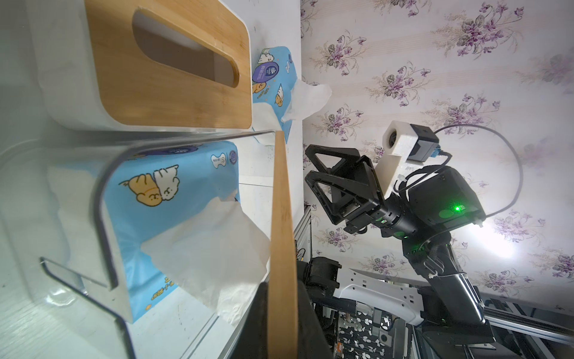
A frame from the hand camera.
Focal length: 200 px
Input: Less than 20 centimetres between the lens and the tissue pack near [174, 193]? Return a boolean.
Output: true
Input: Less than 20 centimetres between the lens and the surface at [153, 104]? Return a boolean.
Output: true
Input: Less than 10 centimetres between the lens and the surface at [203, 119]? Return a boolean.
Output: false
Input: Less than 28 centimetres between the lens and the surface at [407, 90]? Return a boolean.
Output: false
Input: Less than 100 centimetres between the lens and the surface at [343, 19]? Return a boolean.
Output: true
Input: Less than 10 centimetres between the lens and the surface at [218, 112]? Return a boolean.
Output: false
